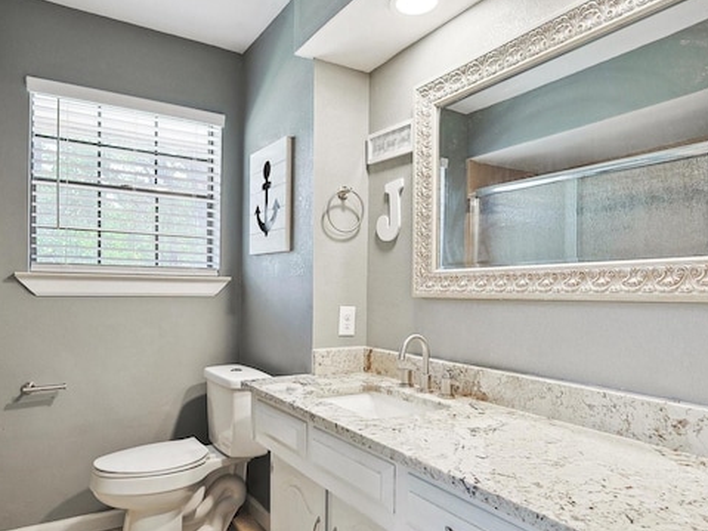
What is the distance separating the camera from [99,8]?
2.38 metres

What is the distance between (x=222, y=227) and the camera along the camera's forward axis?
275 cm

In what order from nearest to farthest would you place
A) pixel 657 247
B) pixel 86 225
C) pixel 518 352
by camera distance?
pixel 657 247, pixel 518 352, pixel 86 225

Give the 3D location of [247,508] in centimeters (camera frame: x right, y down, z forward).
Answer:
(-57, 130, 255)

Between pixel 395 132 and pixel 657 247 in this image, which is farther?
pixel 395 132

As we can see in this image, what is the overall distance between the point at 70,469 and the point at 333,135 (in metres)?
2.03

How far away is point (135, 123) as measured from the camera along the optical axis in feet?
8.31

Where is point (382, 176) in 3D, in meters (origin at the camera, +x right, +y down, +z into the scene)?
(0.12, -0.38, 2.15)

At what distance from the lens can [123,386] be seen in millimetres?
2432

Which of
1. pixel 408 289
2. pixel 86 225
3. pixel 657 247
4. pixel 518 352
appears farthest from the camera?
pixel 86 225

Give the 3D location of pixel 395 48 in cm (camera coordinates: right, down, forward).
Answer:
(16, -88, 206)

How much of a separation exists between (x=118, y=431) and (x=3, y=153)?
144cm

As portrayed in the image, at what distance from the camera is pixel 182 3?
2.34 meters

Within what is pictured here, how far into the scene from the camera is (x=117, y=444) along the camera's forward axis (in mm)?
2409

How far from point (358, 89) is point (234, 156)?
905mm

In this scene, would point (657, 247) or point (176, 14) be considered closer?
point (657, 247)

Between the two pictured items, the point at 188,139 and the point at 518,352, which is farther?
the point at 188,139

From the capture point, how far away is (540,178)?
154cm

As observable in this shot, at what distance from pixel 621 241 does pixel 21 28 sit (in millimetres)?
2639

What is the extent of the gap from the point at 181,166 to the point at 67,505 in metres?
1.80

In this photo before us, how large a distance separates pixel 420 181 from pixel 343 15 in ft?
2.16

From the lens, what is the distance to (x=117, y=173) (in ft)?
8.11

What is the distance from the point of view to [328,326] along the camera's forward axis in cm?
212
